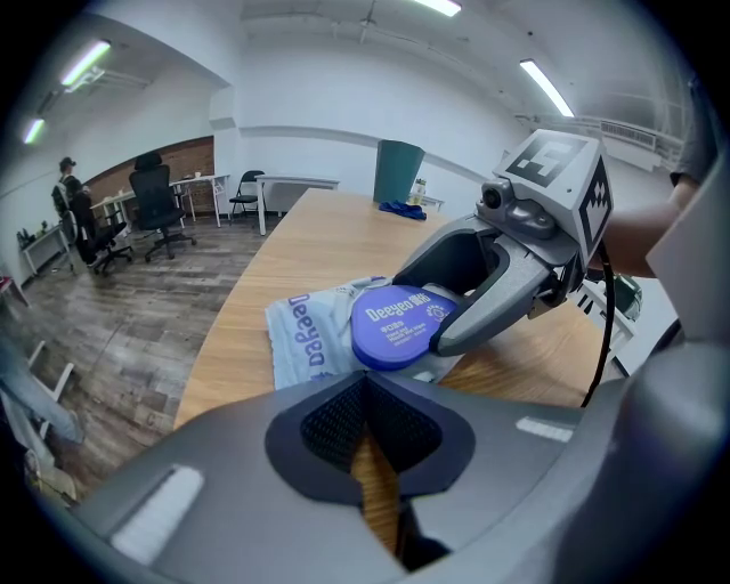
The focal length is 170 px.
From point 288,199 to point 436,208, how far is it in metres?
2.603

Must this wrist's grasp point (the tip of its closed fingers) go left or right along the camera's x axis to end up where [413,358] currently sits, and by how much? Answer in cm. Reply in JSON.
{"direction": "right", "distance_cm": 2.3}

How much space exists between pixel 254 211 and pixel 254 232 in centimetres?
84.4

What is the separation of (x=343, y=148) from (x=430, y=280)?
303.6cm

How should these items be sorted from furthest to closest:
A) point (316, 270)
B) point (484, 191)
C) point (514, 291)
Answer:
point (316, 270) → point (484, 191) → point (514, 291)

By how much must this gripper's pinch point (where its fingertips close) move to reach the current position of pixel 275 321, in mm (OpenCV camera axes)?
(-72, -29, 5)

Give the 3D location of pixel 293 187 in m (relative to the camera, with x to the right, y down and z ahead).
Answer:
(-1.162, -1.648, 2.498)

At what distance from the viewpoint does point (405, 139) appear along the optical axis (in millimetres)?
2232

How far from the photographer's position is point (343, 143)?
220.5cm

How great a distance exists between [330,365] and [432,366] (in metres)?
0.070

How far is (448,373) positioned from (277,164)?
10.639ft

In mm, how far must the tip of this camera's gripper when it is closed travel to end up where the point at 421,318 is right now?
49

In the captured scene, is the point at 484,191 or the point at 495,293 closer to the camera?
the point at 495,293

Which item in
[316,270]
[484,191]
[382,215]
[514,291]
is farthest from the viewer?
[382,215]

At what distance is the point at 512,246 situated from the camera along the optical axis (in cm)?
10.1

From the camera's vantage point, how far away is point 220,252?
154.6 centimetres

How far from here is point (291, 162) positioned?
2.245 meters

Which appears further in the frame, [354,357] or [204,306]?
[204,306]

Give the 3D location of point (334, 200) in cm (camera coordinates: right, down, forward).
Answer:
(-11.8, -35.2, 64.6)

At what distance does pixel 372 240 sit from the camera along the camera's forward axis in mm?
336

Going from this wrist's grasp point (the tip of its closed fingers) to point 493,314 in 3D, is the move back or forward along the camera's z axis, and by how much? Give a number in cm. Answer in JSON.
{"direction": "back", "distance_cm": 2.4}

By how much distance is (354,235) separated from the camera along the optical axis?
340 millimetres

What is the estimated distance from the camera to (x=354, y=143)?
222.7 centimetres

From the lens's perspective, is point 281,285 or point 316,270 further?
point 316,270

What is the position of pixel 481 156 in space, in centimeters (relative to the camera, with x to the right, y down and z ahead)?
(229.9, -254.5, 247.4)

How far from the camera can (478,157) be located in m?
2.486

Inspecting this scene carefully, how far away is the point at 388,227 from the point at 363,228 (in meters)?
0.087
